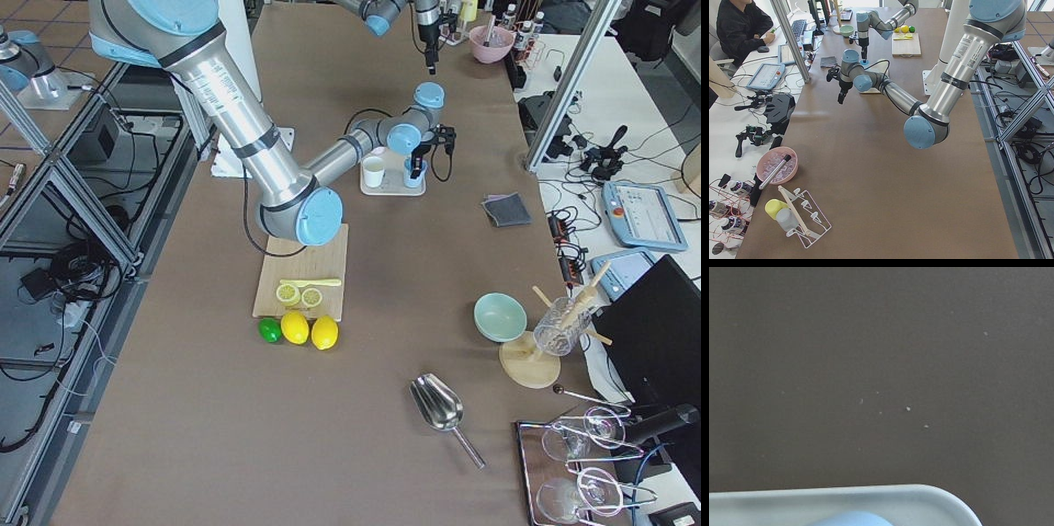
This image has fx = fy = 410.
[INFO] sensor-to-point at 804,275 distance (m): 0.240
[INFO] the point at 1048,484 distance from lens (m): 0.214
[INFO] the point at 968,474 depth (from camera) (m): 0.220
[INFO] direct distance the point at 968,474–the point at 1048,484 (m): 0.041
